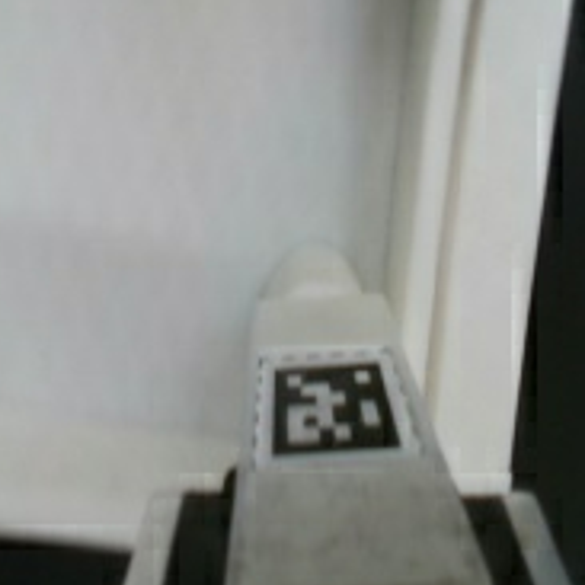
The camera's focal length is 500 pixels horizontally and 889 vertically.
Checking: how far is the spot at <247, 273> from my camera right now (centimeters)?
14.5cm
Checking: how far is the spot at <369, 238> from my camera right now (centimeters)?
14.5cm
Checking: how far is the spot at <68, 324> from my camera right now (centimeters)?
14.6cm
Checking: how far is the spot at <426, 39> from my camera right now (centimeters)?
12.0cm
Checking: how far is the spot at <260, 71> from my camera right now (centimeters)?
13.7cm
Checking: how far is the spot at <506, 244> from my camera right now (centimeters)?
11.9cm
